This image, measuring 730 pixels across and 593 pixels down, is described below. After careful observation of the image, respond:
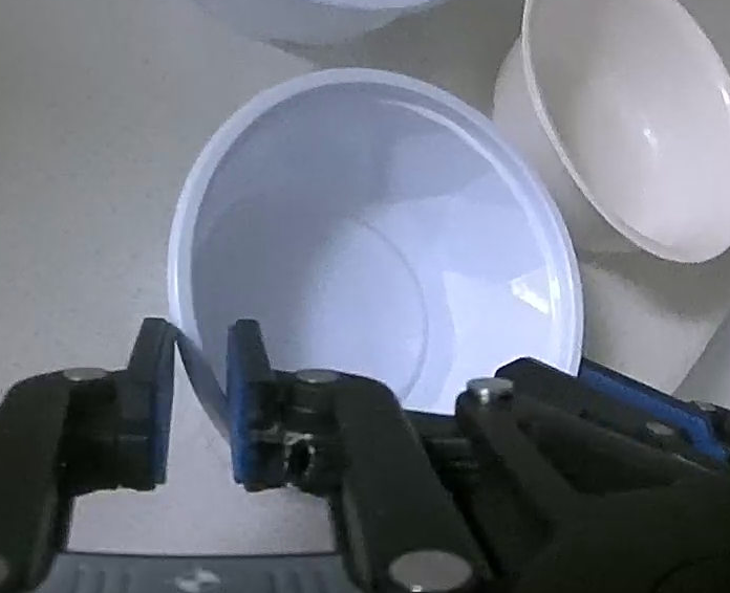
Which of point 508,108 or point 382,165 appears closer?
point 382,165

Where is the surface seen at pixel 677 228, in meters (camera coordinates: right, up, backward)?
(0.122, 0.021, -0.288)

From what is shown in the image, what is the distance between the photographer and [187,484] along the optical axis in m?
0.211

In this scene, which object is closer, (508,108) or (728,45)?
(508,108)

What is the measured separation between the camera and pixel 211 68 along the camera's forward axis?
0.241 meters

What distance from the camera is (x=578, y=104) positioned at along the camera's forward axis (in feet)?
1.035

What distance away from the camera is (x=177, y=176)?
228 millimetres

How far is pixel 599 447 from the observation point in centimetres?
9.7

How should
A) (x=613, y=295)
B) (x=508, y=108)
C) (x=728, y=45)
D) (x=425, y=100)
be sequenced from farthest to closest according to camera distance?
(x=728, y=45), (x=613, y=295), (x=508, y=108), (x=425, y=100)

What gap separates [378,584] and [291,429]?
49 mm

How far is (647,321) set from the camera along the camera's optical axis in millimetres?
305

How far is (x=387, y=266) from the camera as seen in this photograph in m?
0.232

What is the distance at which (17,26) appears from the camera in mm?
213

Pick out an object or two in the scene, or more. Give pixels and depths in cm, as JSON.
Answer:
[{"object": "pale blue plastic bowl", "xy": [381, 254], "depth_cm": 23.1}, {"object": "white bowl", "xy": [634, 117], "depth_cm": 31.7}]

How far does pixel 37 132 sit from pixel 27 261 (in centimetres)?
3.9

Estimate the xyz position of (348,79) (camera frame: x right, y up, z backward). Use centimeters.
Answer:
(-0.3, 5.5, -19.5)

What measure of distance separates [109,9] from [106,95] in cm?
3.1

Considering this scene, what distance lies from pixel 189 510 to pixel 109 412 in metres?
0.114
